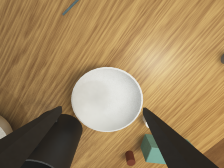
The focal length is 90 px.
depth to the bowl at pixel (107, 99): 21.6cm.
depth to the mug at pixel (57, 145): 15.6cm.
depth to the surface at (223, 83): 21.9cm.
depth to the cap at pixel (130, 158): 24.7cm.
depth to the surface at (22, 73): 19.7cm.
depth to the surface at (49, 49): 18.5cm.
